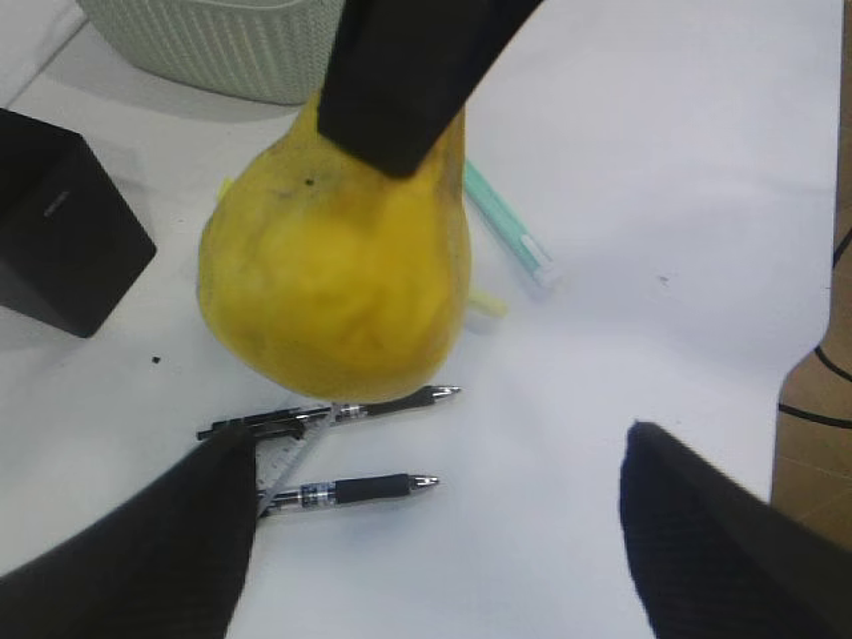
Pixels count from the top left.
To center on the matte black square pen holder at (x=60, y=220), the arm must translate left.
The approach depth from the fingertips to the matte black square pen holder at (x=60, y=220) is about 234 mm.
